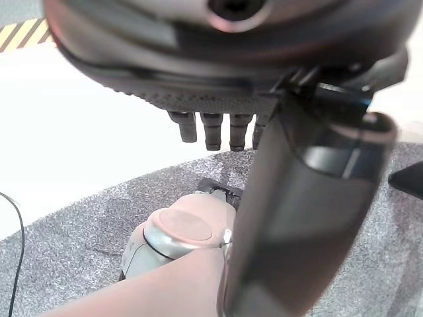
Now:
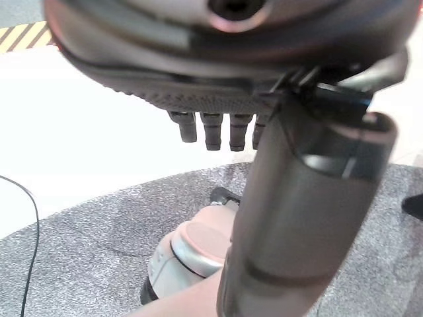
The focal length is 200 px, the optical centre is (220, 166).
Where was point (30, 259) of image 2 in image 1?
[17, 267]
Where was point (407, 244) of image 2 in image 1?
[396, 218]
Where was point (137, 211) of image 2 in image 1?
[124, 209]
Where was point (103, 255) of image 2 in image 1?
[92, 257]
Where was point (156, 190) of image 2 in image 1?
[141, 186]
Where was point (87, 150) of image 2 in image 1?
[66, 151]
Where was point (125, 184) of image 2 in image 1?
[111, 184]
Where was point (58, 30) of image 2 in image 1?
on the gripper
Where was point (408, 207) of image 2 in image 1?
[394, 181]
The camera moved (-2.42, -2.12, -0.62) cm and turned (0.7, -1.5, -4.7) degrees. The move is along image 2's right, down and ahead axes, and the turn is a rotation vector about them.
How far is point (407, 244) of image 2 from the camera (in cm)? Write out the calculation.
Match in image 1: (396, 218)
Lens distortion: small
Without the rotation = (396, 218) rotated by (-0.7, 1.5, 4.7) degrees = (401, 237)
Disparity in y = 237 − 244 = -7 px, too small to triangulate
Depth by eye ≈ 53.8 cm
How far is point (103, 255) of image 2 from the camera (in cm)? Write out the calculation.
Match in image 1: (92, 257)
Lens distortion: small
Without the rotation = (92, 257) rotated by (-0.7, 1.5, 4.7) degrees = (92, 248)
Disparity in x = 92 − 103 = -11 px
Pixels from centre = 92 − 220 = -128 px
Depth = (focal length × move right − pixels from centre × move ahead) ÷ disparity = (200 × (-2.42) − (-128) × (-0.62)) ÷ (-11) = (-484 − 79.36) ÷ (-11) = -563.36 ÷ (-11) = 51.2 cm
